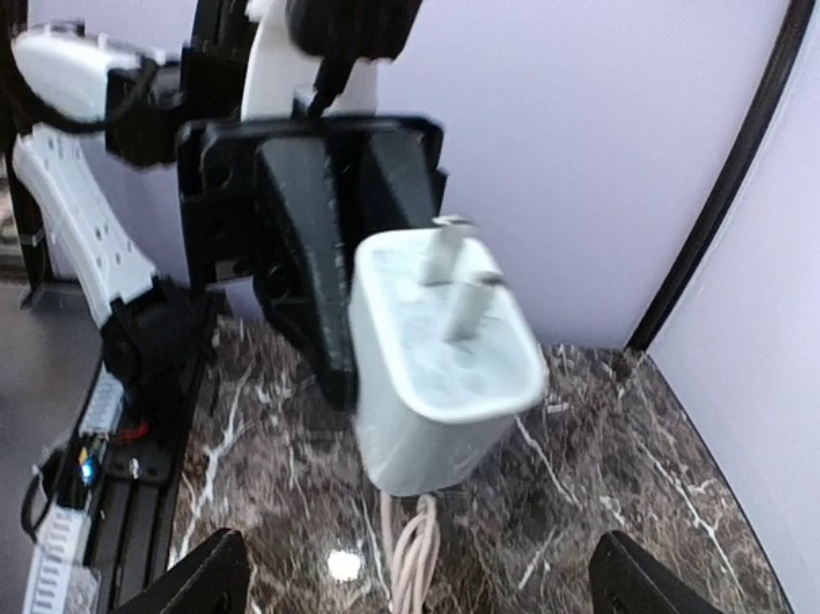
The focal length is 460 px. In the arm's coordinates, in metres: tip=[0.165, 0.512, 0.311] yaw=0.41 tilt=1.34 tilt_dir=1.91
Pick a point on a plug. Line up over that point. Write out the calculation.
Plug: at (449, 361)
Spot straight below the gripper: below the picture
Gap right in the picture ≈ -0.008 m
Gap up in the picture ≈ 0.016 m
Picture right, in the arm's axes = (cos(yaw), sin(yaw)) = (cos(0.41), sin(0.41)) = (0.917, 0.399)
Picture up, in the arm's axes = (-sin(yaw), cos(yaw)) = (-0.399, 0.917)
Move = gap right * picture right + gap up * picture up = -0.008 * (0.917, 0.399) + 0.016 * (-0.399, 0.917) = (-0.014, 0.011) m
New position = tip + move = (0.165, 0.512) + (-0.014, 0.011) = (0.151, 0.523) m
Distance to move = sqrt((-0.014)^2 + 0.011^2) = 0.018 m
Lined up to begin with (within 0.02 m)? 0.018 < 0.02, so yes
